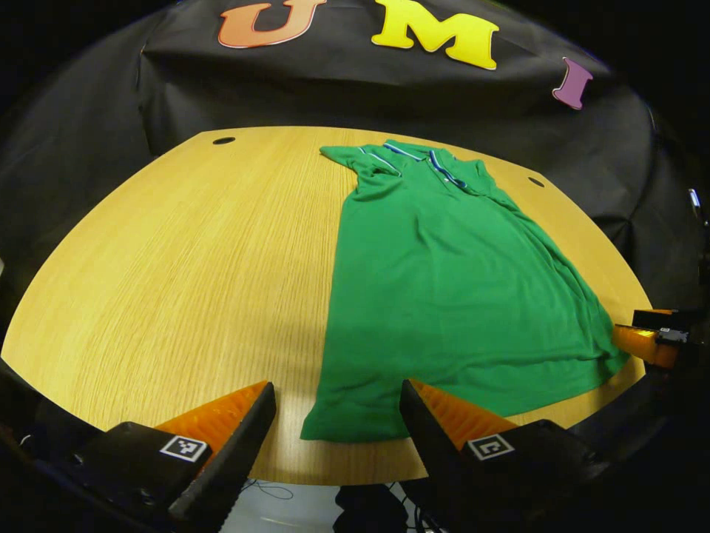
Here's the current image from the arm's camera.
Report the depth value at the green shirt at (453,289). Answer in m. 0.207m
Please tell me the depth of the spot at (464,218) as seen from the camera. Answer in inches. 11.3in
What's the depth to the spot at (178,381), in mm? 118mm
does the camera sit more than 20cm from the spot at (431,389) no
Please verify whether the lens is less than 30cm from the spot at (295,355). yes
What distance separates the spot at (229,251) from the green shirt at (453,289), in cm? 21.6cm
